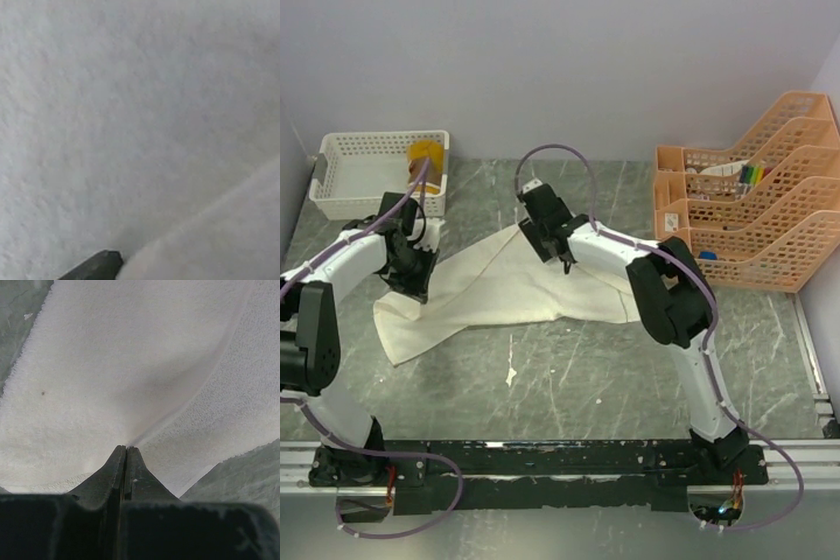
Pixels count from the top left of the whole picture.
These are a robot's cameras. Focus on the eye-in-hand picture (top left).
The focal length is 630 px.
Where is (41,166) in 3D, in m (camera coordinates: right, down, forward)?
(-0.022, 0.006, 0.151)

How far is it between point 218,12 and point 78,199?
5.6 centimetres

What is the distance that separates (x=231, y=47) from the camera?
0.155 metres

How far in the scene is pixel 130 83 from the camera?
0.152 meters

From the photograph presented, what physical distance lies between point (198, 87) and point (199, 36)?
0.012m

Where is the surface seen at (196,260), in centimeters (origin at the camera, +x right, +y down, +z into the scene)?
(1.3, 2.8, 14.4)

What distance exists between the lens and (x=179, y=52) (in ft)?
0.504

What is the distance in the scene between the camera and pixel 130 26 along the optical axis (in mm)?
151

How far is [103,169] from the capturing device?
0.153 meters

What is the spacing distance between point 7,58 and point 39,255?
46 mm

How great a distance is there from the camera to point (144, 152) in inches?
6.08

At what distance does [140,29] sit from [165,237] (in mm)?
49

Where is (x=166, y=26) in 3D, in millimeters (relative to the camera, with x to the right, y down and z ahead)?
(7, -27, 153)

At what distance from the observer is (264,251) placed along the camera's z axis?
145mm

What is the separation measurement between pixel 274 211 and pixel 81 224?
0.152 feet

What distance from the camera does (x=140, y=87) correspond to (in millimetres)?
153

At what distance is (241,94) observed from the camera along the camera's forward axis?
157 millimetres
